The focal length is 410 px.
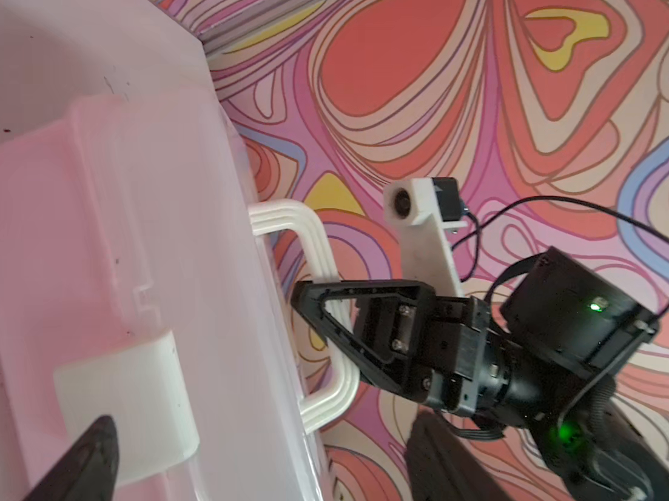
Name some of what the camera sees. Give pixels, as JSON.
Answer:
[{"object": "white latch", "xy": [124, 404]}]

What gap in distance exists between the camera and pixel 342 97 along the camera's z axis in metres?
0.703

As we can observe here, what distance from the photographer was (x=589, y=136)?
65.6 cm

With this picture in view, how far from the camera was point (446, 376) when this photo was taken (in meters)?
0.262

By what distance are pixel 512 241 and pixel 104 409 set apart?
651mm

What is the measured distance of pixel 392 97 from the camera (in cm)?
69.1

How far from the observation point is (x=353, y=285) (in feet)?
0.879

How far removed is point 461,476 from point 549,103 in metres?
0.690

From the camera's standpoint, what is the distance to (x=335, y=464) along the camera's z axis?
2.537 ft

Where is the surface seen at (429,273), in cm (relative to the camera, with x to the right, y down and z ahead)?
(6.4, 1.4, 30.9)

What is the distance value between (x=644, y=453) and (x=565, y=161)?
1.450 feet

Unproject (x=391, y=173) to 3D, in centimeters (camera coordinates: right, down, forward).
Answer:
(9.0, -12.4, 70.5)

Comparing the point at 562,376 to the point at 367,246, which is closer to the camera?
the point at 562,376

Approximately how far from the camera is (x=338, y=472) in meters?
0.775

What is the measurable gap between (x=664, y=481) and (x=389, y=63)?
1.893 ft

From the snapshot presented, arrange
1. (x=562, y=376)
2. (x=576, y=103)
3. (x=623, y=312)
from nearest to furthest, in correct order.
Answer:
(x=623, y=312), (x=562, y=376), (x=576, y=103)

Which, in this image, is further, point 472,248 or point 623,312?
point 472,248

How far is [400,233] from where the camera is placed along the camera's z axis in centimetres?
31.9
